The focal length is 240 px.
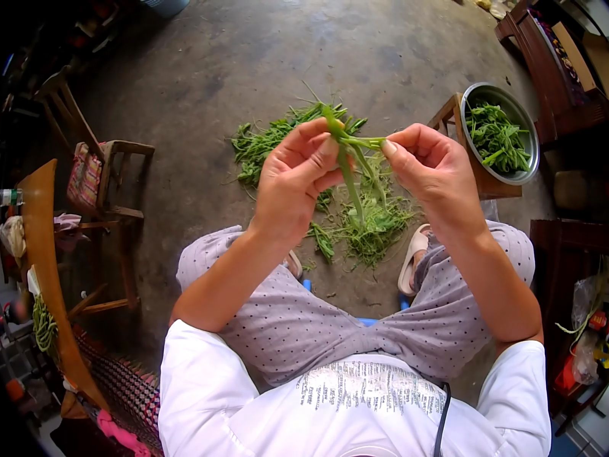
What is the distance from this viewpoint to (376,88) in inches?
28.44

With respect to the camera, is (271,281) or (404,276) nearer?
(271,281)

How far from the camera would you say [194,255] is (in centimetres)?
35.1

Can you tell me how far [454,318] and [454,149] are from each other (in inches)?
11.06

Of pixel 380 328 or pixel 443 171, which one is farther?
pixel 380 328

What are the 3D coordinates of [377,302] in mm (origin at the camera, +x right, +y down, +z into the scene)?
(258, 266, 780)

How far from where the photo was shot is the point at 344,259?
30.74 inches

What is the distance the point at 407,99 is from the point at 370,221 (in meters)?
0.488

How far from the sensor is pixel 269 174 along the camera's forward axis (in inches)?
8.32

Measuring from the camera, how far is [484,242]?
15.7cm

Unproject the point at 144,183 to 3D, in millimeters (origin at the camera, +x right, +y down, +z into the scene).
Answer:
(-729, -199, 868)

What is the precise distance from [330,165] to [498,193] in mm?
521

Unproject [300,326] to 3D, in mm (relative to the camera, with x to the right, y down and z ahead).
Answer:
(-11, 189, 424)

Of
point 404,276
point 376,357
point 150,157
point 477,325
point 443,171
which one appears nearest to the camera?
point 443,171

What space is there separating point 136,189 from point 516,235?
1.277 metres

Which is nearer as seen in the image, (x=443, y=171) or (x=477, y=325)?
(x=443, y=171)

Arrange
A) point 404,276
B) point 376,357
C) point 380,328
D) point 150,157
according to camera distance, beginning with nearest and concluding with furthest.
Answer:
point 376,357 < point 380,328 < point 404,276 < point 150,157

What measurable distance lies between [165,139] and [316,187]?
95.2cm

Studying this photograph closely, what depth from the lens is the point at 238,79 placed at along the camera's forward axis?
0.802m

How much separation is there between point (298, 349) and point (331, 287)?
41.6 cm

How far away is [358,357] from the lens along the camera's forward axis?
37.7cm

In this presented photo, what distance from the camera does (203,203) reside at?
85.5cm

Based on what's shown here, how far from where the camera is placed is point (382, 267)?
0.768m
